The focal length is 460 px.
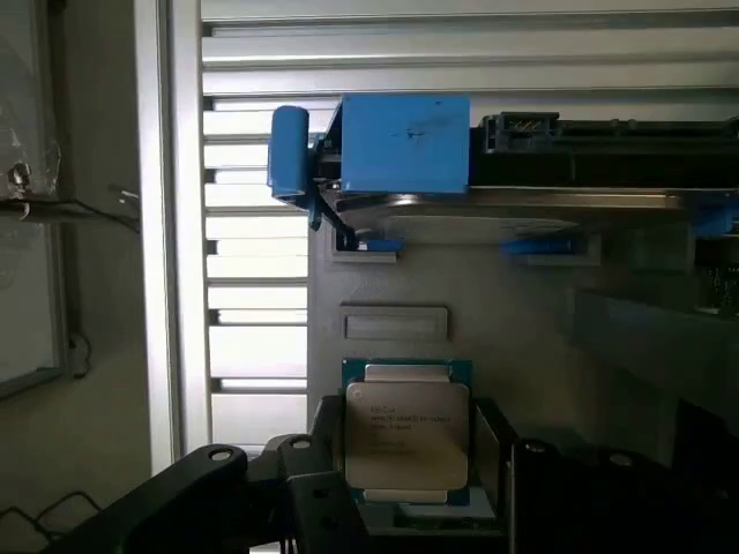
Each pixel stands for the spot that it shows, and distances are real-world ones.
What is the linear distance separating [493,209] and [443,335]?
0.135 meters

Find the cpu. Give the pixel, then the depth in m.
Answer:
[407, 433], 0.141 m

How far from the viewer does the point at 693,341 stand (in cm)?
14.1

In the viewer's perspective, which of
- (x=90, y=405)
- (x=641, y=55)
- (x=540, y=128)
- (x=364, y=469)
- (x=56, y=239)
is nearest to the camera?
(x=540, y=128)

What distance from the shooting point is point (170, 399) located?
26.2cm

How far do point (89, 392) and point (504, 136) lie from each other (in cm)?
127.9

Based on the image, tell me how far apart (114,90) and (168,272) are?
1019mm

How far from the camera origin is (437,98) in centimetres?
9.2

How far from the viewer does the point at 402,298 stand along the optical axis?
24.6cm

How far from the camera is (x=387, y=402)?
0.141m

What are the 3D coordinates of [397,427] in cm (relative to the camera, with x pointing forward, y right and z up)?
(14.1, 0.9, -4.5)

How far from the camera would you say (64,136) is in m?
1.058

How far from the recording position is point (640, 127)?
0.315 feet

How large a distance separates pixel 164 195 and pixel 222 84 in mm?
70

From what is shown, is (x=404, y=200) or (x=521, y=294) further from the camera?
(x=521, y=294)

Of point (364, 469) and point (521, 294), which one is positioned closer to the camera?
point (364, 469)

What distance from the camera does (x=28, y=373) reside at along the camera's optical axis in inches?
38.74

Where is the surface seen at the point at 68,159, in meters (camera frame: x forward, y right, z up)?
(1.060, -0.707, 0.289)
